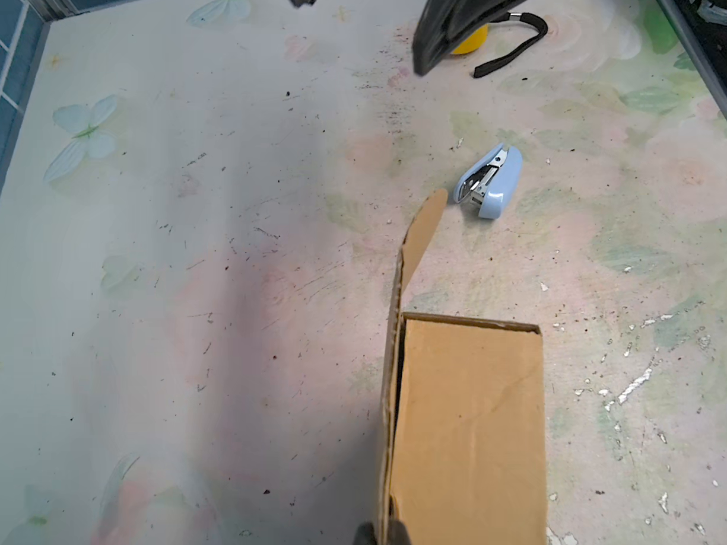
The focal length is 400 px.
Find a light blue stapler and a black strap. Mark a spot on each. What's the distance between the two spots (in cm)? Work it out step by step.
Light blue stapler: at (489, 181), depth: about 32.1 cm
Black strap: at (540, 28), depth: about 39.8 cm
Difference across the image: about 18.1 cm
Depth difference = 39.8 - 32.1 = 7.7 cm
Straight-line distance = sqrt(difference across the image^2 + depth difference^2) = sqrt(18.1^2 + 7.7^2) = 19.7 cm
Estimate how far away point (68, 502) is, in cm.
30.2
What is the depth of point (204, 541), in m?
0.279
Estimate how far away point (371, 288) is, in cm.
32.8
